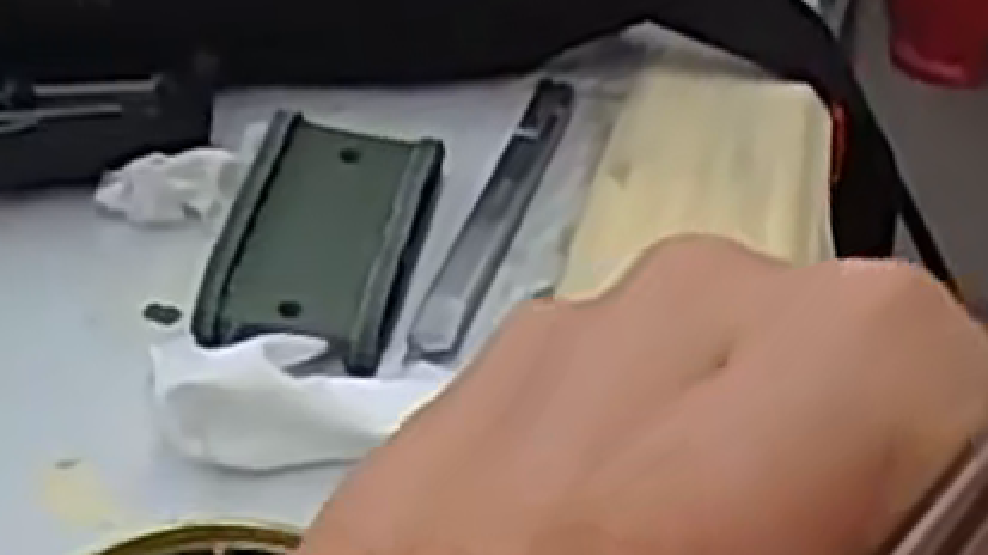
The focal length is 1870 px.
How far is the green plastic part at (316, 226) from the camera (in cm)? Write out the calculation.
Endpoints: (285, 109), (222, 347)
Physical span ≈ 6.1 cm
Apparent span = √((285 - 222)² + (347 - 109)²) = 246 px
Distance = focal length · physical span / apparent span = 1870 · 6.1 / 246 = 46.4 cm
